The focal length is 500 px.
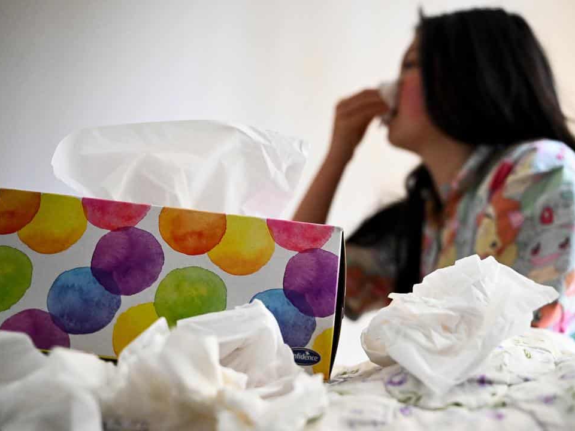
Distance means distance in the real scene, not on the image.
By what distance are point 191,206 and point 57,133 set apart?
30 cm

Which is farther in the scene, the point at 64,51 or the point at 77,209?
the point at 64,51

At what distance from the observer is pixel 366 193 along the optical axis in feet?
4.04

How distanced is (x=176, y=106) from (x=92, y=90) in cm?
16

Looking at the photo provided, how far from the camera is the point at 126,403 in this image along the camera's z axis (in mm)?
211

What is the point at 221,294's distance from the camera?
1.13 feet

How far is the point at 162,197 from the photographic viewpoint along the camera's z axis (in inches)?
17.3

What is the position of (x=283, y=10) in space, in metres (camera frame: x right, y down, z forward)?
(-0.01, -0.47, 1.14)

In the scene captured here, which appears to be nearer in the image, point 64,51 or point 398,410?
point 398,410

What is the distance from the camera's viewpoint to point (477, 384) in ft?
0.84

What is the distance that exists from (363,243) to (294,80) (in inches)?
16.0

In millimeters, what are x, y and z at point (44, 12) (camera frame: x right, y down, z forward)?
(-312, -261, 642)

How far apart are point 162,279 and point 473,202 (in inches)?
26.0

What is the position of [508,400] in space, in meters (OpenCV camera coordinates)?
(0.11, 0.09, 0.24)

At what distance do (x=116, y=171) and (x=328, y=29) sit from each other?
0.91m

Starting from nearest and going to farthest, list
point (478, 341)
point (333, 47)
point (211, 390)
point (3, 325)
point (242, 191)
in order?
point (211, 390) → point (478, 341) → point (3, 325) → point (242, 191) → point (333, 47)

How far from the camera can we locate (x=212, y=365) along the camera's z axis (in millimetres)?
211

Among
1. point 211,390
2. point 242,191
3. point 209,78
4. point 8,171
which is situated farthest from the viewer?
point 209,78

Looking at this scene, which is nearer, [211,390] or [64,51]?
[211,390]

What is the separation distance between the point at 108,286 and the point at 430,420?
0.23 metres

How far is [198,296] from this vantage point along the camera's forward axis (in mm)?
345

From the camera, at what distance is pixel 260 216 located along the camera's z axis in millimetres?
477

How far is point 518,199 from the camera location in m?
0.71
